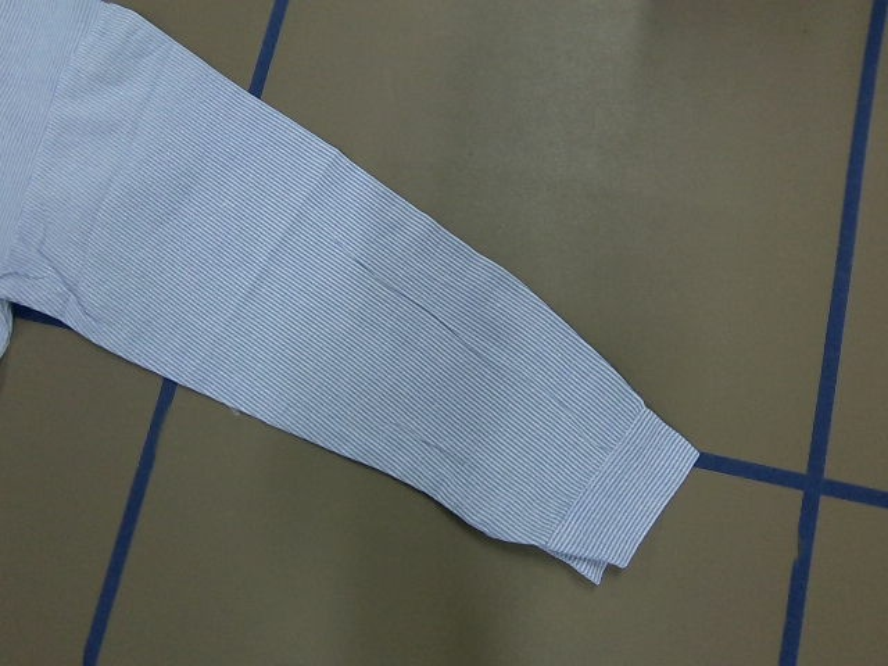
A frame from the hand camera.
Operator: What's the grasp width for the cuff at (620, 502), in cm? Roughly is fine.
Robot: 4 cm
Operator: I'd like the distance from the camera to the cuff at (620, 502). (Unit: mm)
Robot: 383 mm
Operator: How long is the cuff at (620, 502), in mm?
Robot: 100 mm
